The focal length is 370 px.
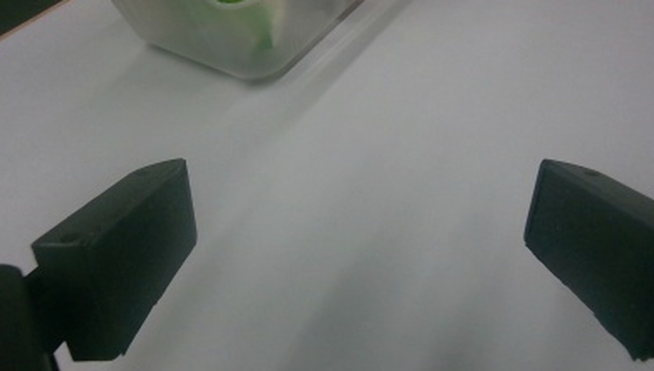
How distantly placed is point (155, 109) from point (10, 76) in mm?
142

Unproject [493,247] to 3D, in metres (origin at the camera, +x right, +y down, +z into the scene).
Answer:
(0.063, 0.023, 0.135)

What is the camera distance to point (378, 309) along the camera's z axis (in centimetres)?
12.8

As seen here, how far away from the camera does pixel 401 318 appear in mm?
125

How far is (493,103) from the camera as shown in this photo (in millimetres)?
178

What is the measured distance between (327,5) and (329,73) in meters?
0.043

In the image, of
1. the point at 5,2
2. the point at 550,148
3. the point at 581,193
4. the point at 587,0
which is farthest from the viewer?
the point at 5,2

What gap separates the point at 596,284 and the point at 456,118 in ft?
0.382

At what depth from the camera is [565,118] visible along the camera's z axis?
6.52 inches

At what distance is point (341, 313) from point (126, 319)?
0.076 metres

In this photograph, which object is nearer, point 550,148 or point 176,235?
point 176,235

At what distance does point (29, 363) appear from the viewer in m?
0.047

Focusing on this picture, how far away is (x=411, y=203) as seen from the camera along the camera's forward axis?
0.152 m

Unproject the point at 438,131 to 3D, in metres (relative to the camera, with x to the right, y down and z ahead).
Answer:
(0.053, -0.026, 0.173)

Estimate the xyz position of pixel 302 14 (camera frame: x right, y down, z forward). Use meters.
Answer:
(-0.013, -0.095, 0.202)

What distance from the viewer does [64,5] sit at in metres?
0.332

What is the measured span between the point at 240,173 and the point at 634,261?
0.150 m

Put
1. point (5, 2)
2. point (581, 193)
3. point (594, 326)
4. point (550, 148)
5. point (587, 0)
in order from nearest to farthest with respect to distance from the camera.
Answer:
1. point (581, 193)
2. point (594, 326)
3. point (550, 148)
4. point (587, 0)
5. point (5, 2)

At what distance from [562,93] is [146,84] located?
0.240 meters

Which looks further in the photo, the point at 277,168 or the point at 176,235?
the point at 277,168

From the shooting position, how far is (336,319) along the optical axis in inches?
5.05

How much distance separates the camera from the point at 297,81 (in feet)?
0.696
